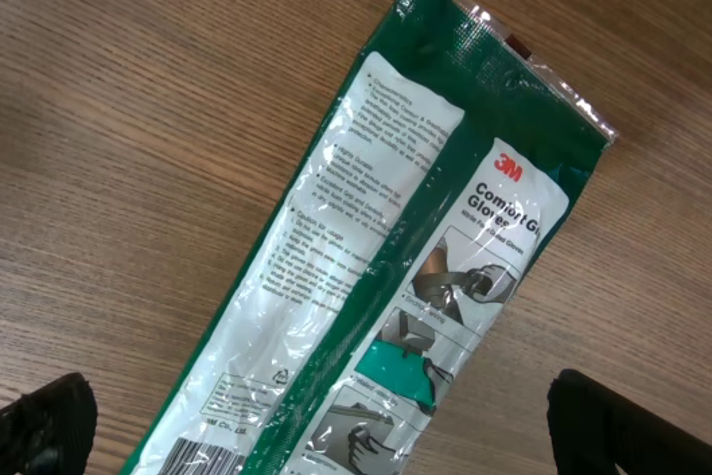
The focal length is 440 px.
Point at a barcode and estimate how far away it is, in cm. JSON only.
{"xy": [201, 463], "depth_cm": 20.5}
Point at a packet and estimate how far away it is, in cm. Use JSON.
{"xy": [460, 141], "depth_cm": 20.2}
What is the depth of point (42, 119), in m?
0.180
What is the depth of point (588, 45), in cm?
22.2
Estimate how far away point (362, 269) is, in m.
0.205
